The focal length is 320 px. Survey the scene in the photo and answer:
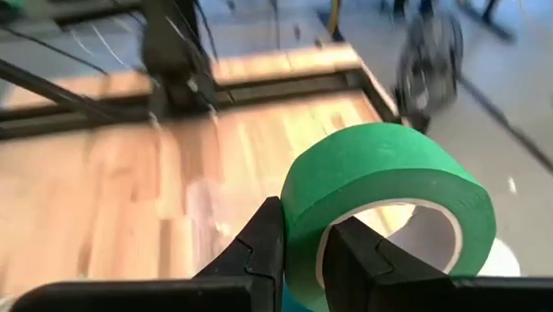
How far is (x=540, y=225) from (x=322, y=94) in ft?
4.79

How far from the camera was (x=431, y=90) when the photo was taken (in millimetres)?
1833

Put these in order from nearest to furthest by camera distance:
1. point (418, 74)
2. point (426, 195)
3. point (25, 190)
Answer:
point (426, 195) → point (25, 190) → point (418, 74)

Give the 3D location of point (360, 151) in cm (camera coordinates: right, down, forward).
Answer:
(2.1, -0.1, 7.9)

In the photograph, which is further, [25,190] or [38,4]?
[38,4]

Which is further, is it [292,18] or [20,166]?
[292,18]

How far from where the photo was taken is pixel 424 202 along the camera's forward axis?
3.11 inches

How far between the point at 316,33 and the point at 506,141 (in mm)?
1556

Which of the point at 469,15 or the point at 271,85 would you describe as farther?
the point at 469,15

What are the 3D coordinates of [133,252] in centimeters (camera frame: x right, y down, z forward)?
(-19.3, 12.9, 42.5)

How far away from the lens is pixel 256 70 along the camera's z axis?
2.349 ft

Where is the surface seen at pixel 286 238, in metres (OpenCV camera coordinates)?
(0.003, 0.021, 0.082)

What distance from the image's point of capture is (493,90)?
218.6cm

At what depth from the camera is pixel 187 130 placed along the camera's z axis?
0.59 meters

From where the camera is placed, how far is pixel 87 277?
1.315 ft

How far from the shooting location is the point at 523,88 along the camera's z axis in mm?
2193

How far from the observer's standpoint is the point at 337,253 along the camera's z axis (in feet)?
0.26

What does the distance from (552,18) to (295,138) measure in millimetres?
3651

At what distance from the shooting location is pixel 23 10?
0.80m

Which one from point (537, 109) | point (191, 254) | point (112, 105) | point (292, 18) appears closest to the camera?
point (191, 254)

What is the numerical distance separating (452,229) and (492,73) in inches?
109.60

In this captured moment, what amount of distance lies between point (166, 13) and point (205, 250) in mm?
353

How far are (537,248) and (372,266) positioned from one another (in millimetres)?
1789
